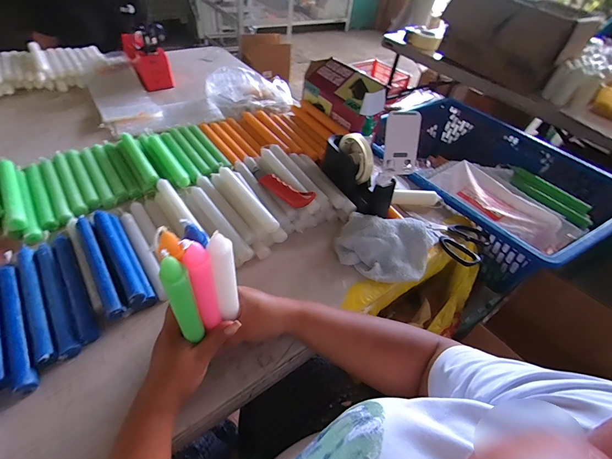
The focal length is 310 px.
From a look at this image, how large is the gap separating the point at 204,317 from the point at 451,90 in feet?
5.958

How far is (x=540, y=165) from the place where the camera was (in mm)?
862

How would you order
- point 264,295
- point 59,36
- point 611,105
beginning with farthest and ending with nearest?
point 59,36 → point 611,105 → point 264,295

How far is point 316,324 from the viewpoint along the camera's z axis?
39.1 centimetres

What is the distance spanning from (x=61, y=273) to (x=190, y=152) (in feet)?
1.145

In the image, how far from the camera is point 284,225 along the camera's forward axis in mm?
553

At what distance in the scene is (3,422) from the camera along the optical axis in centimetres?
33.3

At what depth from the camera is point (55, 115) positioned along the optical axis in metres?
0.796

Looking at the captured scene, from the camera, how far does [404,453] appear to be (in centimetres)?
23.6

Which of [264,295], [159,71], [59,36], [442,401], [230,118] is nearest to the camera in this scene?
[442,401]

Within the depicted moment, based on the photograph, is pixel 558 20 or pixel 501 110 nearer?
pixel 558 20

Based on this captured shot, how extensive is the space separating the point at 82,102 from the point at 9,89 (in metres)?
0.193

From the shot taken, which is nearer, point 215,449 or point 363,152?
point 363,152

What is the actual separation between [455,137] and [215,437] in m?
1.082

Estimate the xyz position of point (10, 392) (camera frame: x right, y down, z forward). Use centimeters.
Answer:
(-32.5, 17.9, 34.6)

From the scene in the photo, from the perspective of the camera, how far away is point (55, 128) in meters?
0.765

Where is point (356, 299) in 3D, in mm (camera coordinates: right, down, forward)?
(77, 107, 481)

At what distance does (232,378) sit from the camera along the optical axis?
0.396 m

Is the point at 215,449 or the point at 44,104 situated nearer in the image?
the point at 215,449

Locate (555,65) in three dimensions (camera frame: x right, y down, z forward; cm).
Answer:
(91.9, -60.4, 116.2)

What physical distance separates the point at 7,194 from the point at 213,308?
0.469m

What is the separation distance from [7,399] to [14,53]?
106.9 centimetres

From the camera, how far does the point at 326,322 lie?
15.48 inches
